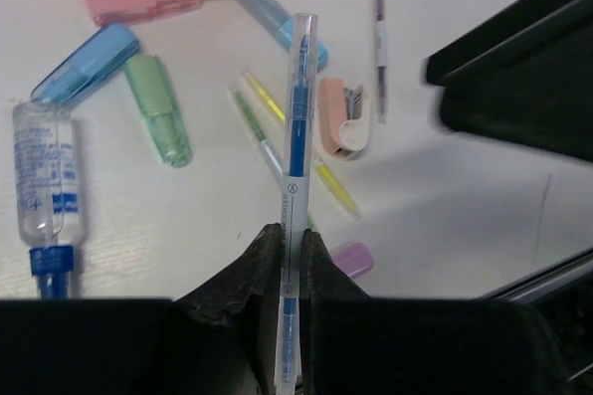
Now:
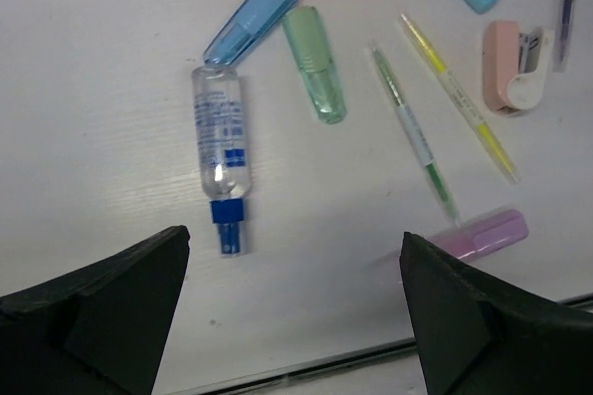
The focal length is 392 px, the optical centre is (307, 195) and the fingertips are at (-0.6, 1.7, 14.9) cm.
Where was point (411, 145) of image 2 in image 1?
[259, 186]
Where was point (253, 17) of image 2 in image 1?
[91, 61]
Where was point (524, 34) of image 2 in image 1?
[349, 89]
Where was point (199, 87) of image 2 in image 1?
[21, 126]
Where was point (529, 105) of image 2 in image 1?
[359, 147]
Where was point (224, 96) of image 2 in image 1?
[51, 133]
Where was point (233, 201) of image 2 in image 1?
[60, 248]
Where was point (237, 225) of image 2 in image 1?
[64, 276]
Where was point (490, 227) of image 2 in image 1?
[339, 260]
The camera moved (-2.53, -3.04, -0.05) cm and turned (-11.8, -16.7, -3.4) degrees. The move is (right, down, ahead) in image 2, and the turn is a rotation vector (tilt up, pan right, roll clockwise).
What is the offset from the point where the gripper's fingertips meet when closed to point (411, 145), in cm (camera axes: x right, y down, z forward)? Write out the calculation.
In image 1: (259, 186)
Lens distortion: small
Corrected for the turn = (259, 186) rotated by (11.8, 16.7, 3.4) degrees = (378, 103)
Shift in y = 103 - 145 = -42 px
Pixels from centre = 103 - 195 = -92 px
Depth = (focal length · move down - pixels from centre · move ahead) / shift = (392 · (-3.04) - (-92) · (-0.05)) / (-42) = (-1191.68 - 4.6) / (-42) = -1196.28 / (-42) = 28.5 cm
Right of the camera = (x - centre x) · depth / focal length = (411 - 307) · 28.5 / 392 = 7.6 cm
Down from the camera = (y - centre y) · depth / focal length = (145 - 195) · 28.5 / 392 = -3.6 cm
Offset = (right, down, depth) - fingertips = (7.6, -3.6, 28.5) - (-0.6, 1.7, 14.9) = (8.2, -5.3, 13.6) cm
Between the fingers? no
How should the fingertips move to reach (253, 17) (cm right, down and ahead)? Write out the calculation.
In image 1: (91, 61)
Lens distortion: small
Corrected for the turn = (91, 61) rotated by (11.8, 16.7, 3.4) degrees = (220, -26)
Shift in y = -26 - 17 = -43 px
Pixels from centre = -26 - 195 = -221 px
Depth = (focal length · move down - pixels from centre · move ahead) / shift = (392 · (-3.04) - (-221) · (-0.05)) / (-43) = (-1191.68 - 11.05) / (-43) = -1202.73 / (-43) = 28.0 cm
Right of the camera = (x - centre x) · depth / focal length = (253 - 307) · 28.0 / 392 = -3.9 cm
Down from the camera = (y - centre y) · depth / focal length = (17 - 195) · 28.0 / 392 = -12.7 cm
Offset = (right, down, depth) - fingertips = (-3.9, -12.7, 28.0) - (-0.6, 1.7, 14.9) = (-3.3, -14.4, 13.1) cm
Between the fingers? no
